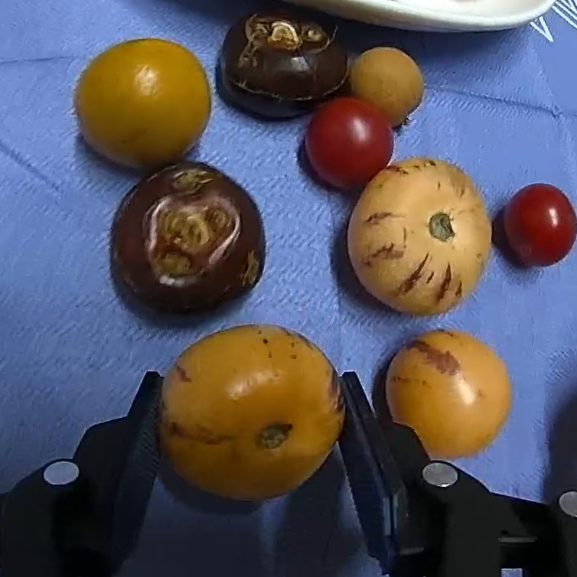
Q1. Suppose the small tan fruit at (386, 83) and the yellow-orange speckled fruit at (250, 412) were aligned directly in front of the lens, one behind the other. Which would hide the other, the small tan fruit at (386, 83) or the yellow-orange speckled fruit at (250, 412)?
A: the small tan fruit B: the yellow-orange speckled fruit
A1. B

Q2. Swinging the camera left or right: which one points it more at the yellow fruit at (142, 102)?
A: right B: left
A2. B

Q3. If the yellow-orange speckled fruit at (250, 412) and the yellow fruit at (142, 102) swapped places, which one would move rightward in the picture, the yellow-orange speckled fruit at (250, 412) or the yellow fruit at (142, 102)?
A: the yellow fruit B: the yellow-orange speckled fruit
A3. A

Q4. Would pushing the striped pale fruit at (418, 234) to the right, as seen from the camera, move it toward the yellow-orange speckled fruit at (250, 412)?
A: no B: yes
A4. A

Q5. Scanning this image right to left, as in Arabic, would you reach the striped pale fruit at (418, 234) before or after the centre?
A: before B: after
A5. A

